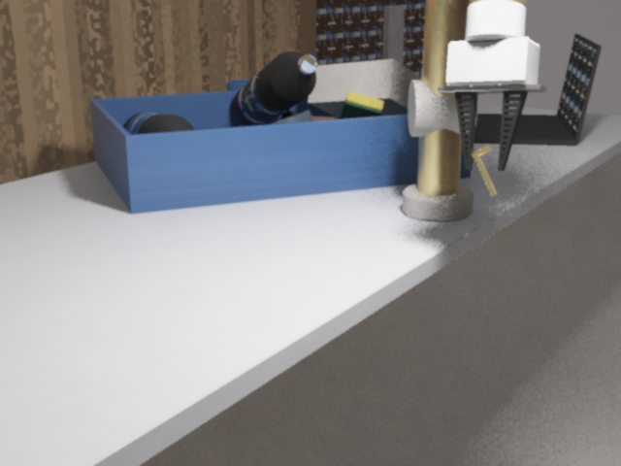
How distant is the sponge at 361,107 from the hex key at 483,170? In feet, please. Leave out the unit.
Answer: 1.8
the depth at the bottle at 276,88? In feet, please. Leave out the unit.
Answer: 4.8
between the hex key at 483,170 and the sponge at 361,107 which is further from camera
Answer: sponge
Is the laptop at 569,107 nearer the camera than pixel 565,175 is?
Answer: No
